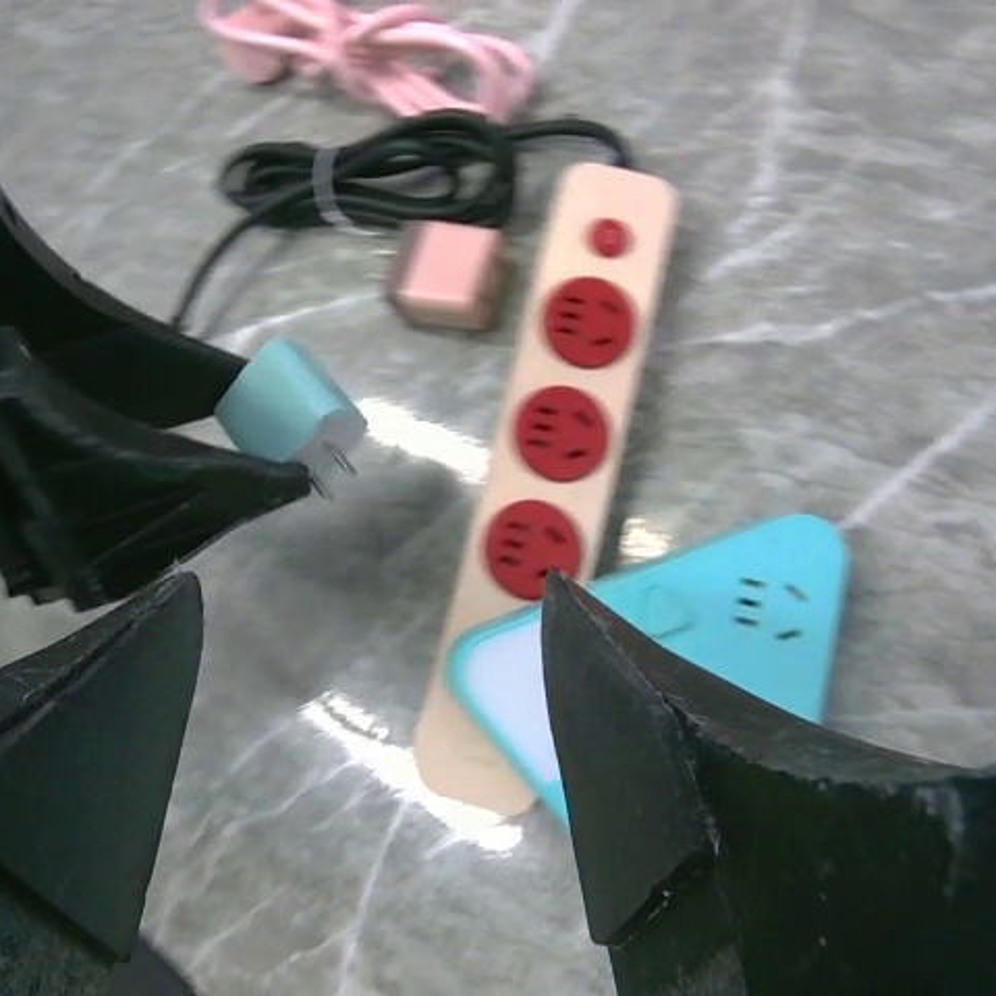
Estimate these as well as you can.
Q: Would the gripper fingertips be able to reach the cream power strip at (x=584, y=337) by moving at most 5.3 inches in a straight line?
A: Nope
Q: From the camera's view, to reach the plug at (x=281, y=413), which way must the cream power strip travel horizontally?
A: Left
